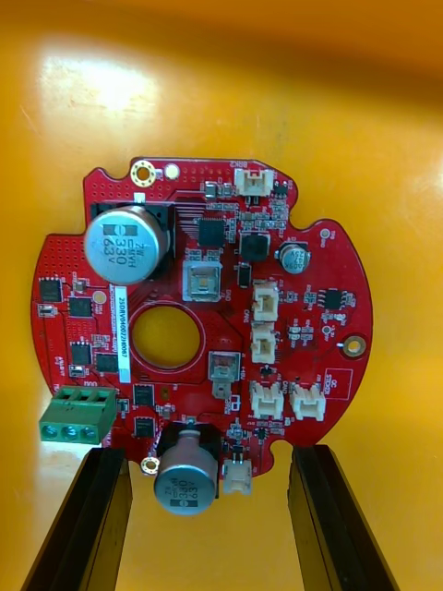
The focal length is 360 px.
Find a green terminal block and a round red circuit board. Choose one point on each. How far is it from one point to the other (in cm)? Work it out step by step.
Green terminal block: at (78, 416), depth ≈ 9.2 cm
Round red circuit board: at (199, 323), depth ≈ 9.5 cm
Gap across the image ≈ 3.9 cm
Depth gap = 9.5 − 9.2 = 0.3 cm
Total distance = √(gap across the image² + depth gap²) = √(3.9² + 0.3²) = 3.9 cm
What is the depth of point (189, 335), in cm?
9.7
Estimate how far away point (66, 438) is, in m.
0.091
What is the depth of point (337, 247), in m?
0.089
